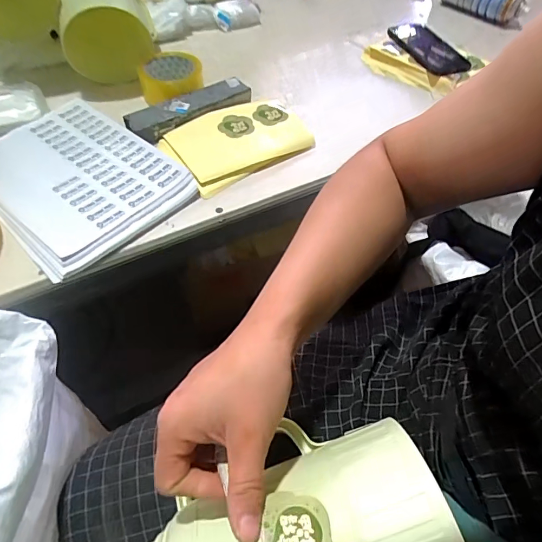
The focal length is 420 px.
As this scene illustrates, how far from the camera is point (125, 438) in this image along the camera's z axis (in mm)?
410

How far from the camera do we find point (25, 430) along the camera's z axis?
34.6 centimetres

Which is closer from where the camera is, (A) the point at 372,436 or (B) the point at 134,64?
(A) the point at 372,436

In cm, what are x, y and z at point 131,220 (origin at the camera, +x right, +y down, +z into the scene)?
(-17.5, -6.4, 53.0)

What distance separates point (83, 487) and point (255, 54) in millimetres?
929

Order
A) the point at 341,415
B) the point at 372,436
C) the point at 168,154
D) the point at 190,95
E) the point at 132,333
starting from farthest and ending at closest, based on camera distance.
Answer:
1. the point at 132,333
2. the point at 190,95
3. the point at 168,154
4. the point at 341,415
5. the point at 372,436

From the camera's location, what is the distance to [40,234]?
0.507 metres

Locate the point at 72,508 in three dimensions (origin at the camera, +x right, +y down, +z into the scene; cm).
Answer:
(-17.2, 20.6, 37.2)

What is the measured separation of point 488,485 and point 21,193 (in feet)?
1.955

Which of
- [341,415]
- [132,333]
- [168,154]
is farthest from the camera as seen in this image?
[132,333]

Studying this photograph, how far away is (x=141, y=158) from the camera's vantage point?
0.593 m

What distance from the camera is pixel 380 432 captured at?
0.334 meters

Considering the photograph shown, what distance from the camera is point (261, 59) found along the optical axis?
1011 mm

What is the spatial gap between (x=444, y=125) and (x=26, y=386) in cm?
41.7

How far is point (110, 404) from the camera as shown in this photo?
971 mm

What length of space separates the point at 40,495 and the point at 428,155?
1.441 ft

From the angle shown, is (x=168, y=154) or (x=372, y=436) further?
(x=168, y=154)

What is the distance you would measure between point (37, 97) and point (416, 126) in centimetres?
60.8

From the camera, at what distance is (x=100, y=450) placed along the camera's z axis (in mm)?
406

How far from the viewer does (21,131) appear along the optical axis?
633 millimetres

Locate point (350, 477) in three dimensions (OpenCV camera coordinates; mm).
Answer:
(55, 145, 301)

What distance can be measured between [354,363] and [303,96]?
1.601 feet

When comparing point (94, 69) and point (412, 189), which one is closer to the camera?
point (412, 189)
